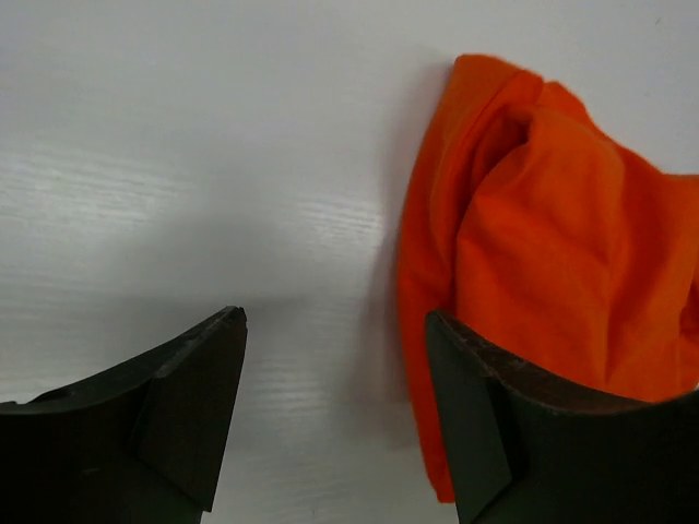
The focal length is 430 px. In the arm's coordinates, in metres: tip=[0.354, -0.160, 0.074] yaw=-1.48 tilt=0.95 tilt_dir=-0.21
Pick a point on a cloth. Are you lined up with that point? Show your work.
Cloth: at (542, 234)
Where the gripper would land, going straight down: (292, 302)
Gap right in the picture ≈ 0.111 m
Gap up in the picture ≈ 0.032 m
Picture right, in the arm's axes = (cos(yaw), sin(yaw)) = (cos(-1.48), sin(-1.48)) = (0.091, -0.996)
Picture up, in the arm's axes = (-sin(yaw), cos(yaw)) = (0.996, 0.091)
Move = gap right · picture right + gap up · picture up = 0.111 · (0.091, -0.996) + 0.032 · (0.996, 0.091) = (0.042, -0.108) m
Target = tip + move = (0.354, -0.160) + (0.042, -0.108) = (0.396, -0.268) m
Length of the move = √(0.042² + (-0.108)²) = 0.116 m
Lined up (within 0.02 m)? 0.116 ≥ 0.02, so no
